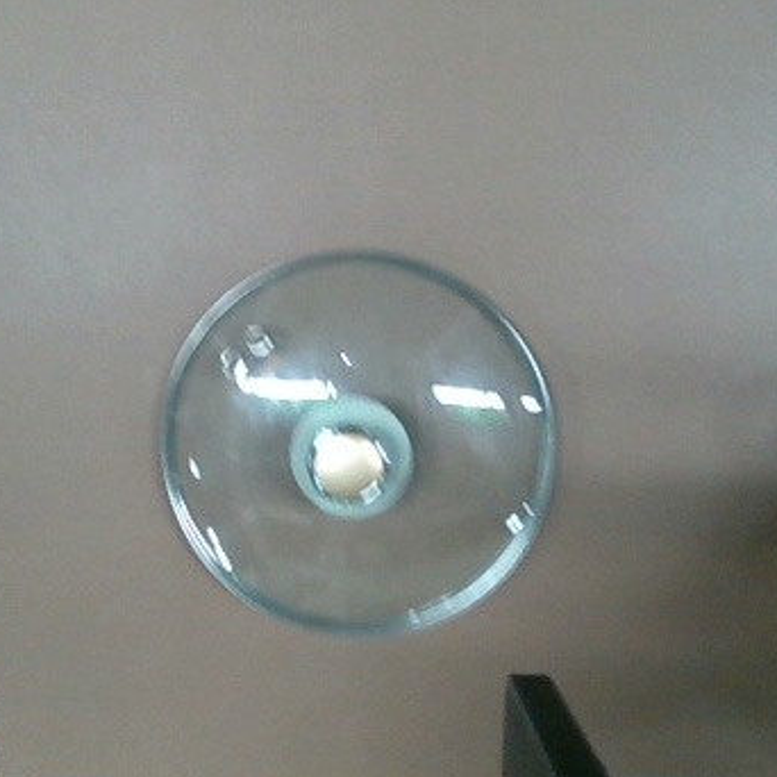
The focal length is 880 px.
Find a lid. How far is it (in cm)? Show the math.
Location: (357, 412)
Opposite edges: (162, 443), (553, 443)
Size in pixels = 553 − 162 = 391 px
True size ≈ 24.2 cm
Distance = focal length × true size / size in pixels = 880 × 24.2 / 391 = 54.5 cm
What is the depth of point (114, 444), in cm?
55.9
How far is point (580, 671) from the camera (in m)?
0.552
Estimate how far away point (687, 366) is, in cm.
52.6
